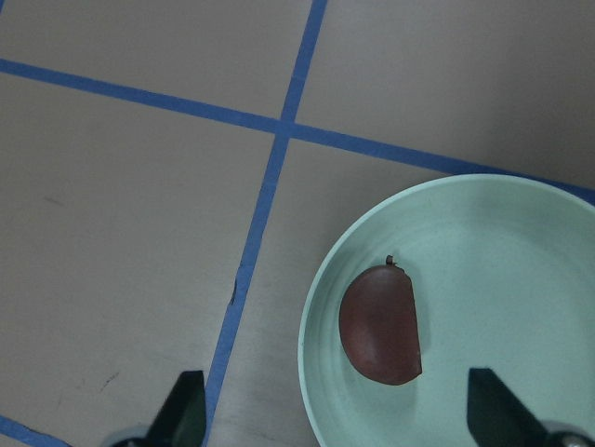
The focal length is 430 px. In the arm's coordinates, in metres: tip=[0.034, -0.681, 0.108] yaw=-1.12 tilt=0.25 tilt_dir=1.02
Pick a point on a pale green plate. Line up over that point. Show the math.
Pale green plate: pixel (495, 250)
Going straight down, the gripper lands at: (341, 348)
Error right in the picture ≈ 0.090 m
Error up in the picture ≈ 0.051 m
Picture right, in the arm's axes = (cos(yaw), sin(yaw)) = (cos(-1.12), sin(-1.12)) = (0.436, -0.900)
Picture up, in the arm's axes = (-sin(yaw), cos(yaw)) = (0.900, 0.436)
Move = error right × picture right + error up × picture up = 0.090 × (0.436, -0.900) + 0.051 × (0.900, 0.436) = (0.085, -0.059) m
New position = tip + move = (0.034, -0.681) + (0.085, -0.059) = (0.119, -0.740) m
Length of the move = √(0.085² + (-0.059)²) = 0.103 m
Lined up before the move (within 0.02 m)? 0.103 ≥ 0.02, so no
